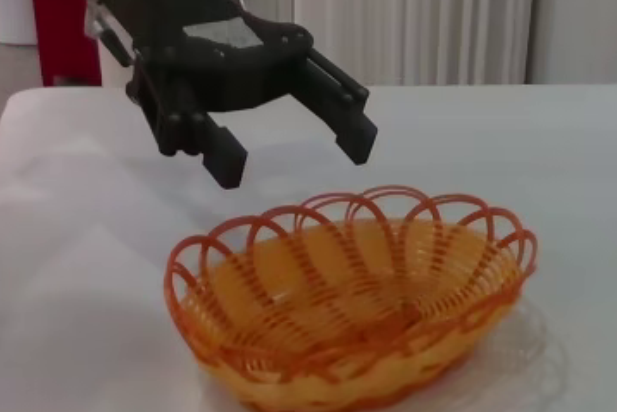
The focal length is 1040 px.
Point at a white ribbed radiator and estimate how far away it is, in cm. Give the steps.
Pixel: (405, 9)
Opposite edges: (295, 10), (529, 10)
Apparent size = 529 - 295 = 234 px
Actual size: about 39.7 cm
Distance = focal length * actual size / apparent size = 1040 * 39.7 / 234 = 176.4 cm
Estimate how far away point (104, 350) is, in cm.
46.3
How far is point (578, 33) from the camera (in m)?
1.579
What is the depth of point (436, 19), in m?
1.787
